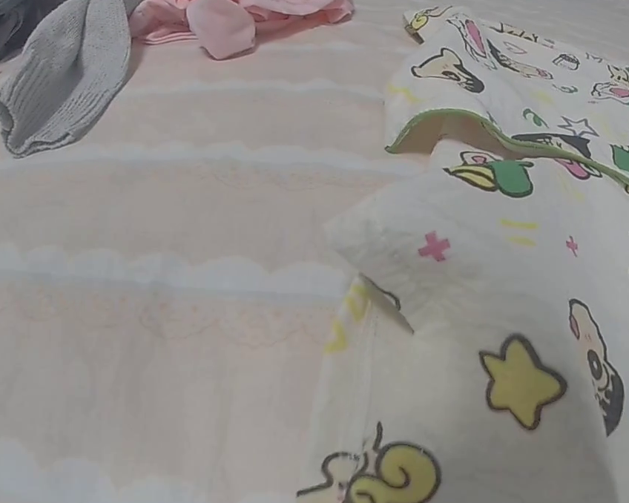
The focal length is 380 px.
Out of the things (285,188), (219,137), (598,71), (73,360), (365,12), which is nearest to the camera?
(73,360)

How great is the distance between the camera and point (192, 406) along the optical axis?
10.5 cm

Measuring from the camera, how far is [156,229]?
160mm

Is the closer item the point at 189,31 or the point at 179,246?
the point at 179,246

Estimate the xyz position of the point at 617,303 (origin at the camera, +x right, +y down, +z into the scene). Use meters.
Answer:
(0.114, 0.016, 0.116)

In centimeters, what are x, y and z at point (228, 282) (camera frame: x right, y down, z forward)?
(-3.0, 1.0, 13.7)

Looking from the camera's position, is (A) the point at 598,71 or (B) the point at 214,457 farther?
(A) the point at 598,71

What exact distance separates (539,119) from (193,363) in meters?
0.222

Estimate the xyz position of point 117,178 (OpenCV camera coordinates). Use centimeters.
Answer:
(-9.7, -3.8, 19.0)

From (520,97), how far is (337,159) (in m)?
0.127

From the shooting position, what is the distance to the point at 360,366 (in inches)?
4.30

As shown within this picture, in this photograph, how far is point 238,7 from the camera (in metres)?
0.277

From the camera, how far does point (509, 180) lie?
0.109 meters

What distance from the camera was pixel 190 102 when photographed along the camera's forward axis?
242 millimetres

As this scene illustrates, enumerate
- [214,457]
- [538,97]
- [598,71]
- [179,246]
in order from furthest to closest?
1. [598,71]
2. [538,97]
3. [179,246]
4. [214,457]

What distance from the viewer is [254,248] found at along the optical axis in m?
0.147

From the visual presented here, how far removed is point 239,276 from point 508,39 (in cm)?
33.4

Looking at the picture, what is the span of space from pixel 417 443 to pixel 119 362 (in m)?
0.095

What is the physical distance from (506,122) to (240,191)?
13.9 centimetres

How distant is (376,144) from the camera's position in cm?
19.5

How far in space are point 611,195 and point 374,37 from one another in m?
0.238

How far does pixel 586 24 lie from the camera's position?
47.2 centimetres

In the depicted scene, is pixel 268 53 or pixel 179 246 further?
pixel 268 53
